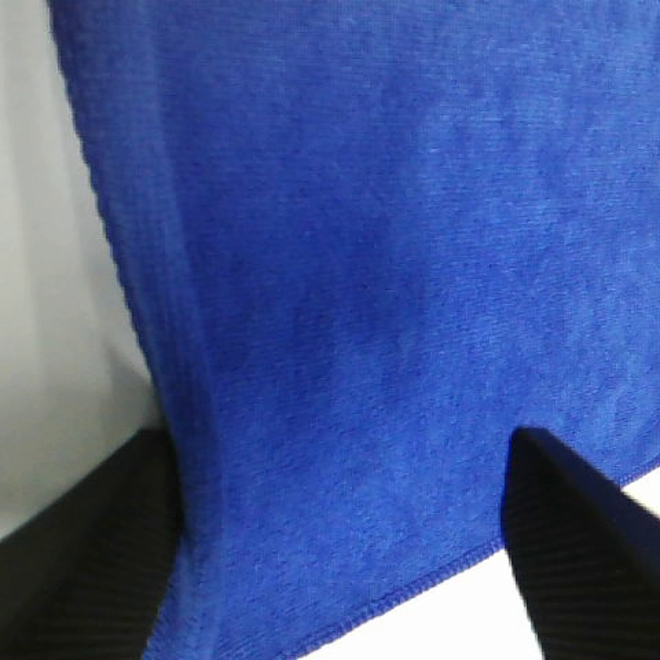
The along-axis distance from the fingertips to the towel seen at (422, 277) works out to 4 centimetres.
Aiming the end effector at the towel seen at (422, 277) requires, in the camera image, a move up.
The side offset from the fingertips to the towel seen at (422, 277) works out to 2 centimetres to the right.
